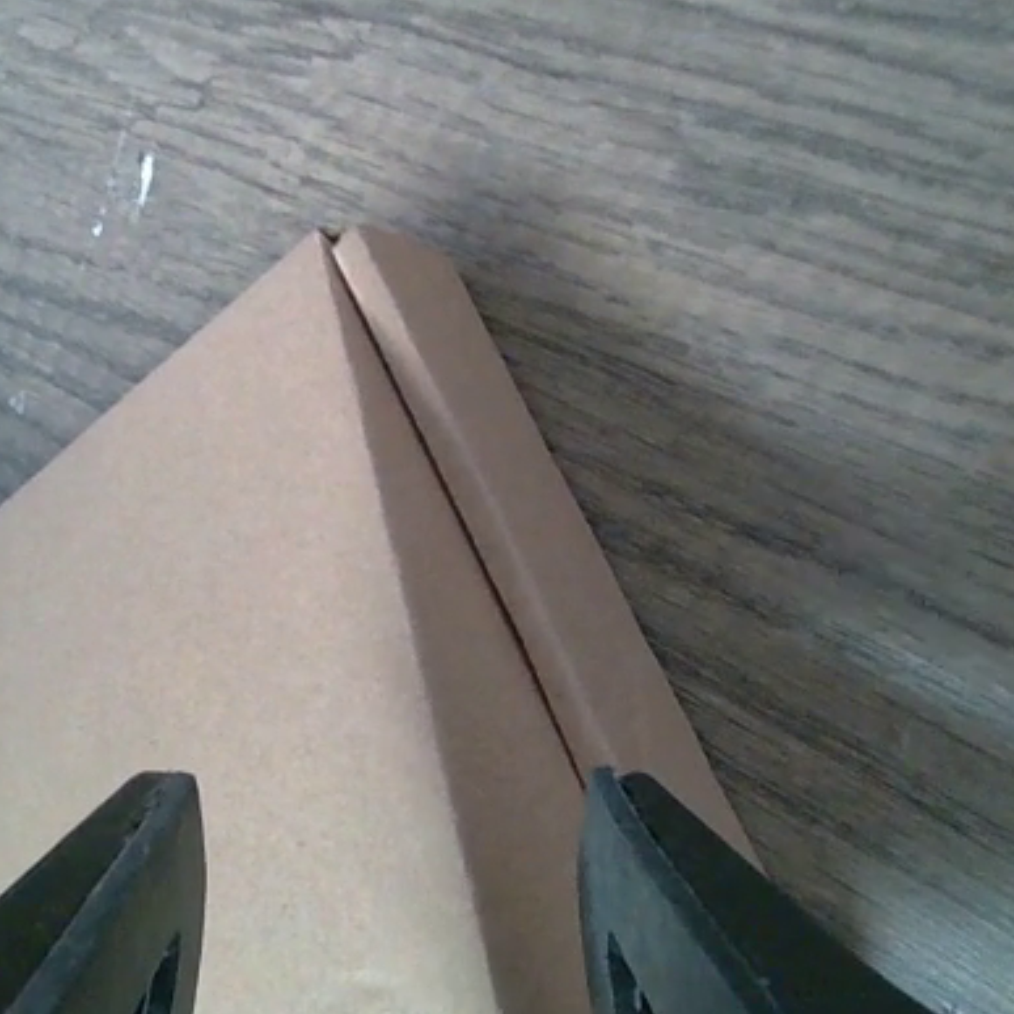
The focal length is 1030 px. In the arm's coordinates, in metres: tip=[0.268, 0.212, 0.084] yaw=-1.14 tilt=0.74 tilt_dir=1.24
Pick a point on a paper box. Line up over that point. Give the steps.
Paper box: at (313, 580)
Where the gripper would land: (470, 795)
Error right in the image ≈ -0.028 m
Error up in the image ≈ 0.021 m
Image right, in the arm's axes = (cos(yaw), sin(yaw)) = (cos(-1.14), sin(-1.14)) = (0.418, -0.909)
Image up, in the arm's axes = (-sin(yaw), cos(yaw)) = (0.909, 0.418)
Move = error right × image right + error up × image up = -0.028 × (0.418, -0.909) + 0.021 × (0.909, 0.418) = (0.007, 0.034) m
New position = tip + move = (0.268, 0.212) + (0.007, 0.034) = (0.275, 0.246) m
Length of the move = √(0.007² + 0.034²) = 0.035 m
Lined up before the move (within 0.02 m)? 0.035 ≥ 0.02, so no
